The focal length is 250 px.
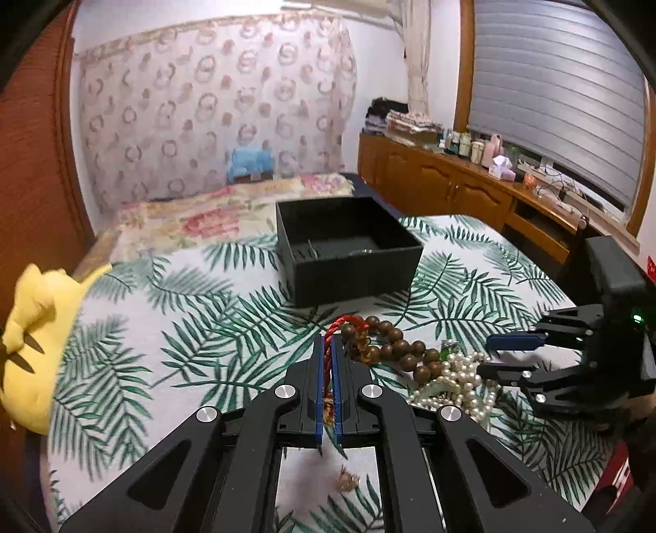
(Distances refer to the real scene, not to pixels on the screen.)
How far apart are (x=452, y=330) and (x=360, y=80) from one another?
228.3cm

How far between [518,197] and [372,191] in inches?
31.17

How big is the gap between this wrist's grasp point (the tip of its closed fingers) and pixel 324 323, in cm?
9.6

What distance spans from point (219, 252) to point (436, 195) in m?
1.479

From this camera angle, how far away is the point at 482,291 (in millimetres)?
272

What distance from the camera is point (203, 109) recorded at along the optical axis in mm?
1399

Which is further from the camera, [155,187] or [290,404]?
[155,187]

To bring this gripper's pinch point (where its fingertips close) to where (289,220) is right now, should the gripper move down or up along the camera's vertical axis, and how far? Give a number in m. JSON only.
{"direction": "up", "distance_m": 0.107}

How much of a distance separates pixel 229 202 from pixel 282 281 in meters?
1.041

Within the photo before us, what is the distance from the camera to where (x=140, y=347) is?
7.24 inches

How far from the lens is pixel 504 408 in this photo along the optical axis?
155 mm

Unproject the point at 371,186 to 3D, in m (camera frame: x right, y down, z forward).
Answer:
(0.384, -0.822, 2.107)

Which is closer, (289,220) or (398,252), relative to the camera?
(398,252)

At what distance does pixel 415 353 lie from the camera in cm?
19.2

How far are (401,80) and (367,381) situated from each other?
2551 mm

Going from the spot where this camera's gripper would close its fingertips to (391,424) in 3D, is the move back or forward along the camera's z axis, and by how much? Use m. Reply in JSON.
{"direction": "back", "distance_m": 0.067}

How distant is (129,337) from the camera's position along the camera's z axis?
0.619 ft

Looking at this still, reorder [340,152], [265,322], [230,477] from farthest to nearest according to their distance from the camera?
[340,152], [265,322], [230,477]

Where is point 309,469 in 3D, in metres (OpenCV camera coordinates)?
(-0.012, 0.122, 0.128)

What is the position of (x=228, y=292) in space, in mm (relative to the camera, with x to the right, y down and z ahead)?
(-104, 13, 250)

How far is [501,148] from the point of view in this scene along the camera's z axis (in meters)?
1.105

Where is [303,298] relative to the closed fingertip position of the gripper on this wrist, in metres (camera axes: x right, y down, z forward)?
(-0.022, -0.017, 0.100)

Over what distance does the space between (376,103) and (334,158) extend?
0.630 metres

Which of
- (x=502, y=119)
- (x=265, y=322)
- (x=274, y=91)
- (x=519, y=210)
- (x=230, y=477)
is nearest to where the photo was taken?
(x=230, y=477)

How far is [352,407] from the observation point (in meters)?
0.076

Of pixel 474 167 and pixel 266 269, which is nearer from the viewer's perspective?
pixel 266 269

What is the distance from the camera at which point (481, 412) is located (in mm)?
144
